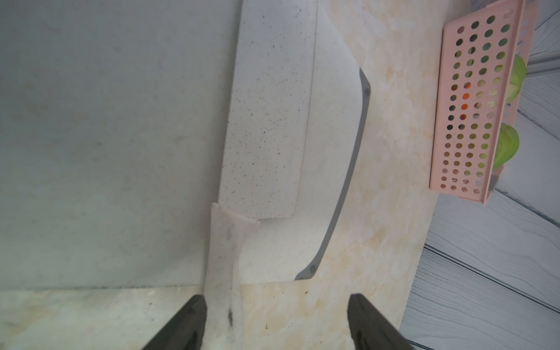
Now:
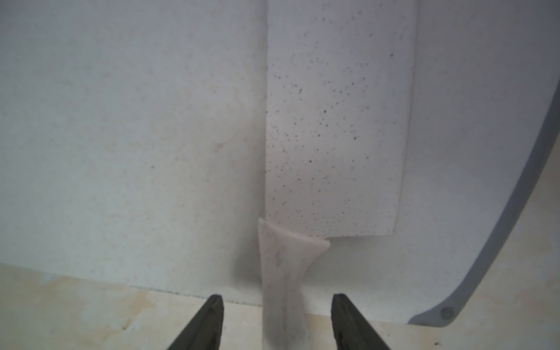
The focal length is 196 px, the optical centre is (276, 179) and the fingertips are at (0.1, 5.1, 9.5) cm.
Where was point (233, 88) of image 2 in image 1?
[199, 95]
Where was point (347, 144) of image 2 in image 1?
[274, 156]
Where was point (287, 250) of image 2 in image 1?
[235, 227]
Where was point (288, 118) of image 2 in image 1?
[242, 130]
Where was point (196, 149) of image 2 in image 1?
[157, 137]
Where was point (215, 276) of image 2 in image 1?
[155, 261]
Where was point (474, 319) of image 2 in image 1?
[323, 271]
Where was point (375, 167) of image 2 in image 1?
[288, 173]
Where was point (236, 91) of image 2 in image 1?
[201, 98]
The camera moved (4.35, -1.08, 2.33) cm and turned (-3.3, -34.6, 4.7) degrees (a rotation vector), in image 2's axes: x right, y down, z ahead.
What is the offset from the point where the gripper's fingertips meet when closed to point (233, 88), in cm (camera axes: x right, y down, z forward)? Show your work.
Match in image 1: (199, 95)
Lens distortion: small
With the camera's turn undone = (199, 95) rotated by (3.3, 34.6, -4.7) degrees = (314, 88)
Disparity in x = 314 - 233 = 81 px
Pixels from centre = 314 - 276 = 38 px
Depth = (focal length * move right - pixels from centre * move ahead) / disparity = (196 * 4.35 - 38 * 2.33) / 81 = (852.6 - 88.54) / 81 = 764.06 / 81 = 9.4 cm
Right of the camera ~ -2.1 cm
Down from the camera ~ -4.1 cm
Offset = (right, down, depth) - fingertips = (-2.1, -4.1, 9.4) - (0.1, 5.1, 9.5) = (-2.2, -9.2, -0.1) cm
Between the fingers? no
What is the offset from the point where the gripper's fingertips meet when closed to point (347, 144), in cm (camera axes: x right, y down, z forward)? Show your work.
Match in image 1: (274, 156)
Lens distortion: small
With the camera's turn undone = (274, 156) rotated by (3.3, 34.6, -4.7) degrees = (406, 133)
Disparity in x = 406 - 347 = 59 px
Pixels from centre = 406 - 276 = 130 px
Depth = (focal length * move right - pixels from centre * move ahead) / disparity = (196 * 4.35 - 130 * 2.33) / 59 = (852.6 - 302.9) / 59 = 549.7 / 59 = 9.3 cm
Right of the camera ~ 3.4 cm
Down from the camera ~ -1.5 cm
Offset = (right, down, depth) - fingertips = (3.4, -1.5, 9.3) - (0.1, 5.1, 9.5) = (3.3, -6.6, -0.2) cm
Between the fingers? no
